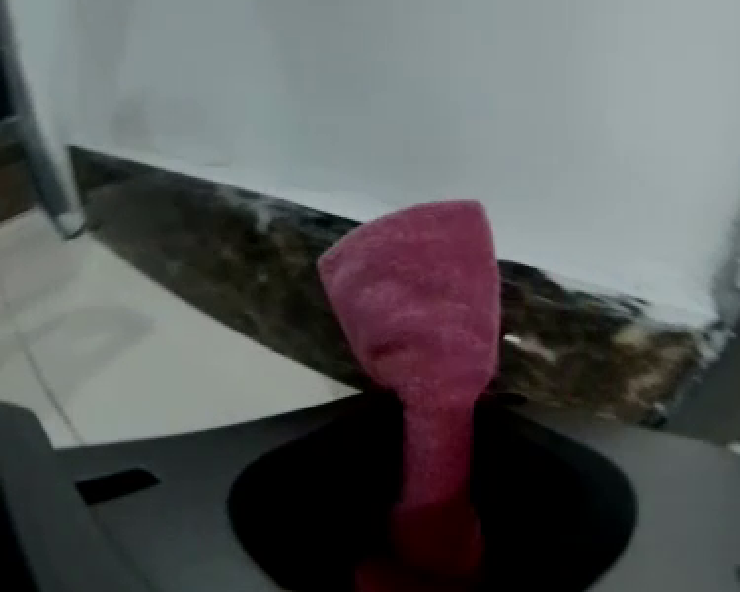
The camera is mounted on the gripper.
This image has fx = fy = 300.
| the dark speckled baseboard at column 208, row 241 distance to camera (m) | 0.190 |
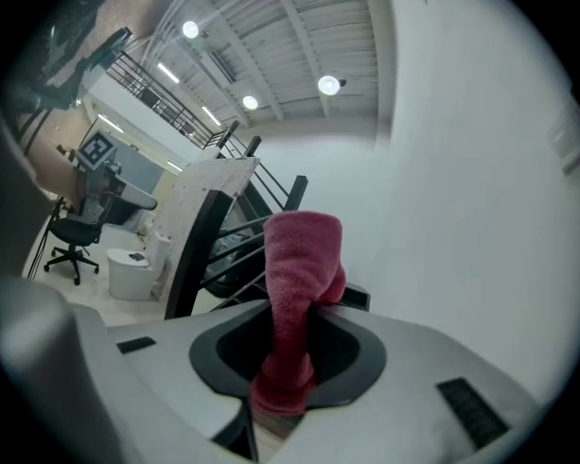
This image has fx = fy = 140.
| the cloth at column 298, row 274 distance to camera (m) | 0.095 |
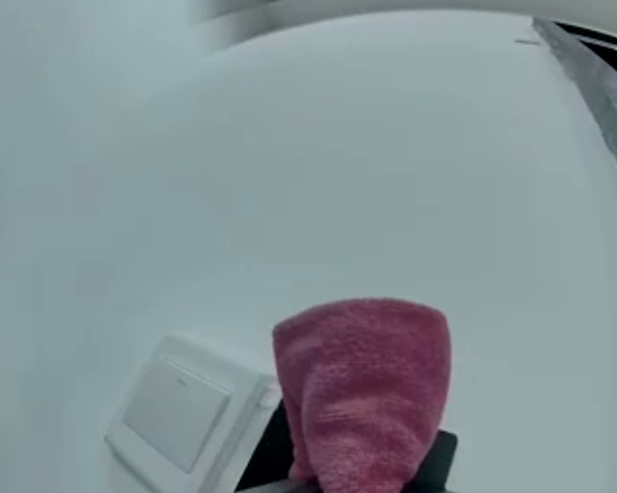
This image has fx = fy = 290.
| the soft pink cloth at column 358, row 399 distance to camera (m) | 0.085 |
